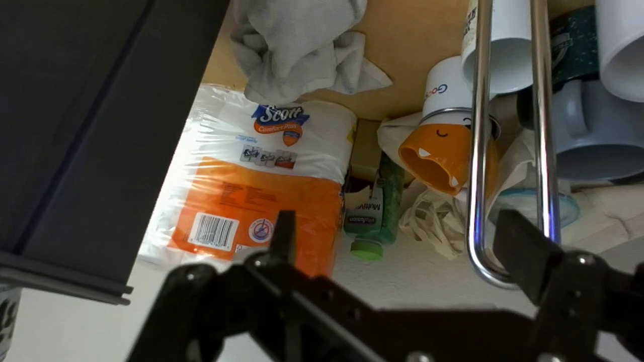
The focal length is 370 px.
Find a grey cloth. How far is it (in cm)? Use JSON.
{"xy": [298, 56], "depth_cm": 42.5}
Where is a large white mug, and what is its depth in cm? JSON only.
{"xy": [510, 48], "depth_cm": 38.5}
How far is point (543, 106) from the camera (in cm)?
19.0
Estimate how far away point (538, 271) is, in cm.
12.9
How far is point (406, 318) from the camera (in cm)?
9.1
